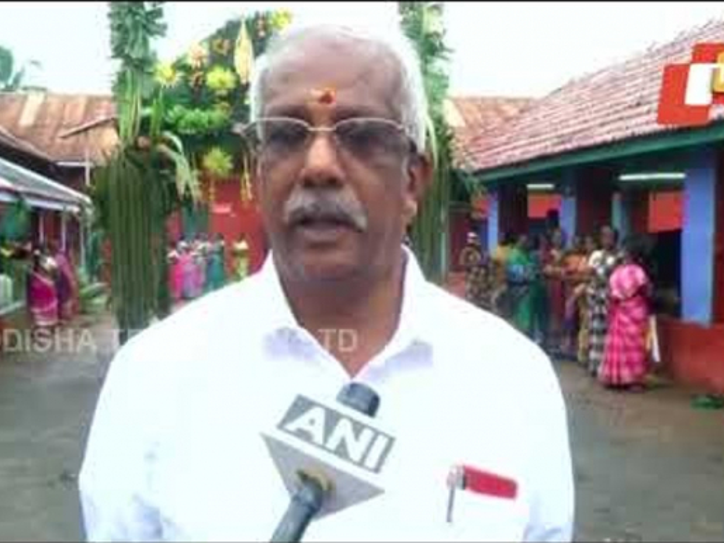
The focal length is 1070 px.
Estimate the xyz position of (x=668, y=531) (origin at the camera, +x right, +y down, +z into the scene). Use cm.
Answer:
(161, 136, 562)

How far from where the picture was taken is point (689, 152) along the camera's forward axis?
10.8m

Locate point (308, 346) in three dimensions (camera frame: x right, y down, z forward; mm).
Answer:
(-72, 101, 1429)

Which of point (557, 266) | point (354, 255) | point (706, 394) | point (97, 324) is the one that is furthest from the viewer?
point (97, 324)

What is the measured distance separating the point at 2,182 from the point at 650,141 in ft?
24.0

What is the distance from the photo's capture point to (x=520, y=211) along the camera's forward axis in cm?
1715

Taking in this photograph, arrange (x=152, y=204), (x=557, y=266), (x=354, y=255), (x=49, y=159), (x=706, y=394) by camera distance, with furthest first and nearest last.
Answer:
(x=49, y=159)
(x=557, y=266)
(x=706, y=394)
(x=152, y=204)
(x=354, y=255)

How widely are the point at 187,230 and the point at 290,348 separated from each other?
19.1m

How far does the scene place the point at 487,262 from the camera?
14.2m

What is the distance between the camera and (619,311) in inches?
404

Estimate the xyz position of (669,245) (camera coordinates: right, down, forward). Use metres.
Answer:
(3.74, -0.32, 13.06)

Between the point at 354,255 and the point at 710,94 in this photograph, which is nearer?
the point at 354,255

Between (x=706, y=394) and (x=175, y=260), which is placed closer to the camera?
(x=706, y=394)

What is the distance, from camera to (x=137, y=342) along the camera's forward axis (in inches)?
57.5

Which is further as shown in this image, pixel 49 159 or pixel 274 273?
pixel 49 159

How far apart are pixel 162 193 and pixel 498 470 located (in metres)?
6.96

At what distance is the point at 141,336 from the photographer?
4.83 ft

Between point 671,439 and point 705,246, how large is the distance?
309cm

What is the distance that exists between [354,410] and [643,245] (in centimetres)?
995

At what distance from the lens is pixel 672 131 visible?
382 inches

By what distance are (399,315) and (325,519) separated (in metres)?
0.36

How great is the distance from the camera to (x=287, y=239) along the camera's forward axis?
1.45m

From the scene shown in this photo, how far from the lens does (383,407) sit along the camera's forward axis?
55.6 inches
